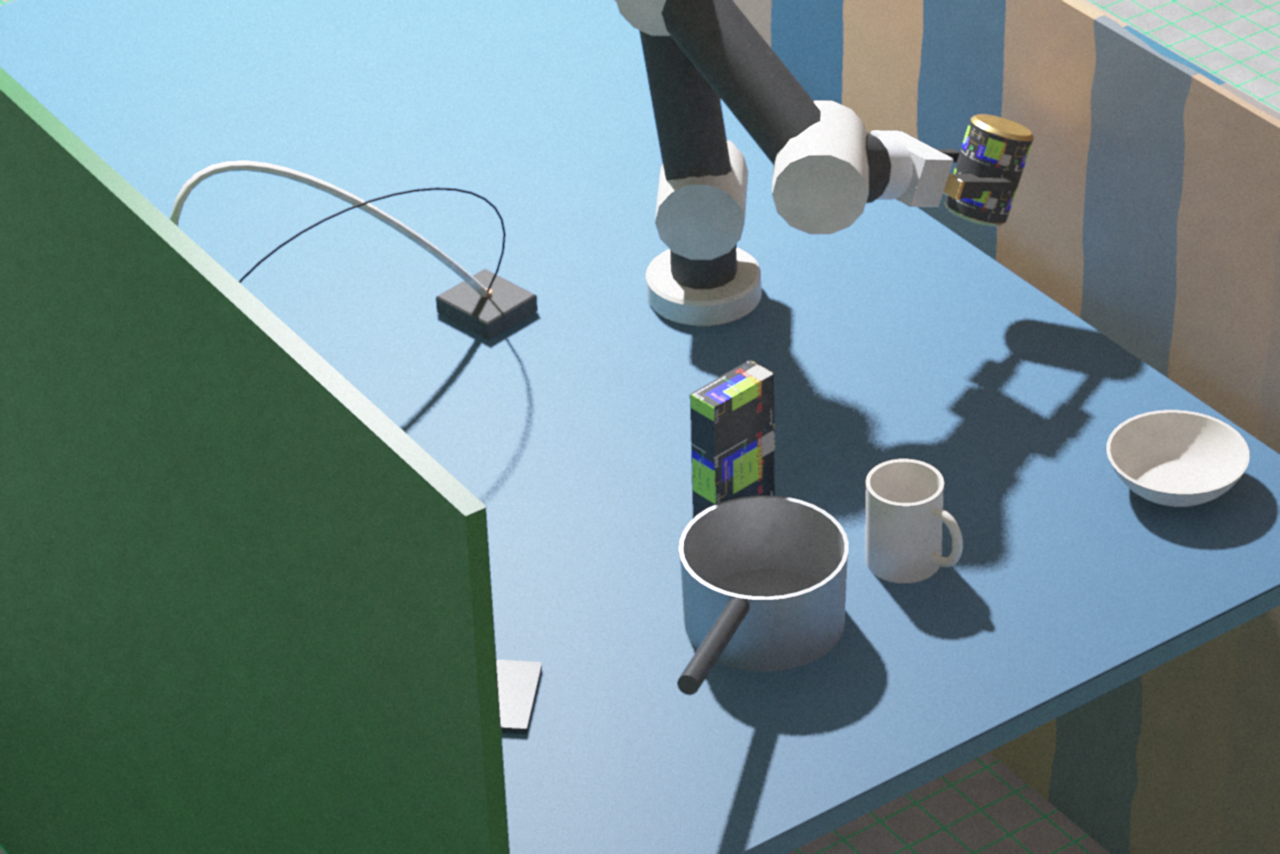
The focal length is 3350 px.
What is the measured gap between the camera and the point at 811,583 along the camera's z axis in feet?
11.389

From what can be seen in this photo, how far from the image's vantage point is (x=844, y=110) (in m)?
3.616

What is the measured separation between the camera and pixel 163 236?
10.060 feet

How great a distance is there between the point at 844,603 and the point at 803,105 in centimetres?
56.0

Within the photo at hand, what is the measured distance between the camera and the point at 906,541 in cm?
344.2

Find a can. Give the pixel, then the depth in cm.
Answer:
(991, 159), 376.0 cm

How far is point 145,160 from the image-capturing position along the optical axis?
4208mm

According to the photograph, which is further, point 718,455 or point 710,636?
point 718,455

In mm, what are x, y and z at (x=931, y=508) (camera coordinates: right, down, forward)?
(298, 83, 3429)

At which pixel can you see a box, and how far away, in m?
[732,437], 3.465 m

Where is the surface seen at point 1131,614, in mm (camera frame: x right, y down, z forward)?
(502, 191, 3422)

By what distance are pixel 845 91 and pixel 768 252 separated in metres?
0.288

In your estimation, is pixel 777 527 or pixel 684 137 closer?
pixel 777 527

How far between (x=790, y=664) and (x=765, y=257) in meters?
0.762

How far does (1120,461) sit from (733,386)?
17.76 inches

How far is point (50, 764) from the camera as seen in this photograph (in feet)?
13.169

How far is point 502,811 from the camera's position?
290.9 cm

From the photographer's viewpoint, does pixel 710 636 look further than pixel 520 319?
No

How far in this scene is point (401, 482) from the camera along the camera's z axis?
2.797 metres
